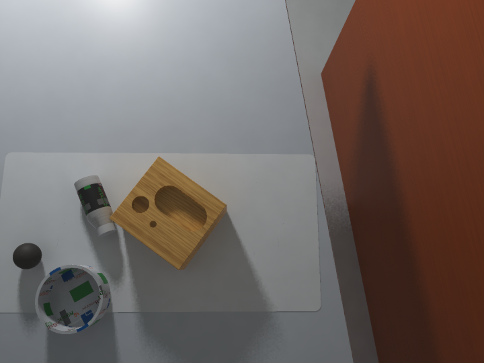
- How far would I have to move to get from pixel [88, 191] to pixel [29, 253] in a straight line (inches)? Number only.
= 5
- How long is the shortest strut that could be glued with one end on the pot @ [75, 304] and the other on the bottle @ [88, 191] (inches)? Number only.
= 2
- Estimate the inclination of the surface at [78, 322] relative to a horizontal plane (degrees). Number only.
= 1
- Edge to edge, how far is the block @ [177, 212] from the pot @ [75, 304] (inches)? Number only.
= 3
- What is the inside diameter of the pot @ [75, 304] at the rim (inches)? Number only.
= 4
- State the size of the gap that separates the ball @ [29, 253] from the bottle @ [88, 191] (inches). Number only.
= 4
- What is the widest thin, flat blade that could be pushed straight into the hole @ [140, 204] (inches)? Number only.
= 1
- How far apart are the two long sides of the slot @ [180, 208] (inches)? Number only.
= 2
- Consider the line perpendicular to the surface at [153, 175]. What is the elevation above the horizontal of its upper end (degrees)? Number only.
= 90
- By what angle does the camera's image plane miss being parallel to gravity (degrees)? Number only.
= 78
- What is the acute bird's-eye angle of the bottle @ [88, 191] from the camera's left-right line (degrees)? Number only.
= 65
